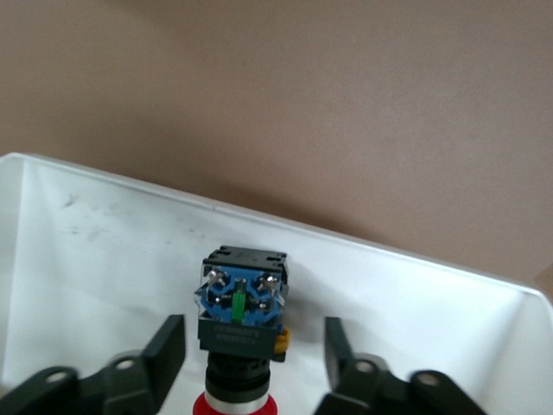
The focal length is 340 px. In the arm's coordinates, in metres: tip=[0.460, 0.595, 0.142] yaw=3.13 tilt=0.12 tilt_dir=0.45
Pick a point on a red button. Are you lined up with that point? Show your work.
Red button: at (243, 323)
Where the gripper would land: (256, 330)
Offset right in the image: about -0.004 m
Offset up in the image: about 0.011 m
Image right, in the arm's axes = (cos(yaw), sin(yaw)) = (cos(3.13), sin(3.13)) = (-1.000, 0.012)
Image up, in the arm's axes = (-sin(yaw), cos(yaw)) = (-0.012, -1.000)
Move = offset right * image right + offset up * image up = -0.004 * (-1.000, 0.012) + 0.011 * (-0.012, -1.000) = (0.004, -0.011) m
New position = tip + move = (0.460, 0.595) + (0.004, -0.011) = (0.464, 0.584) m
Distance to move = sqrt(0.004^2 + (-0.011)^2) = 0.012 m
Lined up (within 0.02 m)? 0.012 < 0.02, so yes
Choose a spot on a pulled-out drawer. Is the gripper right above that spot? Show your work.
Pulled-out drawer: at (103, 260)
Where the gripper would land: (256, 330)
Offset right in the image: about -0.091 m
Offset up in the image: about 0.027 m
Image right, in the arm's axes = (cos(yaw), sin(yaw)) = (cos(3.13), sin(3.13)) = (-1.000, 0.012)
Image up, in the arm's axes = (-sin(yaw), cos(yaw)) = (-0.012, -1.000)
Move = offset right * image right + offset up * image up = -0.091 * (-1.000, 0.012) + 0.027 * (-0.012, -1.000) = (0.091, -0.028) m
New position = tip + move = (0.460, 0.595) + (0.091, -0.028) = (0.551, 0.567) m
Distance to move = sqrt(0.091^2 + (-0.028)^2) = 0.095 m
Lined up (within 0.02 m)? 0.095 >= 0.02, so no
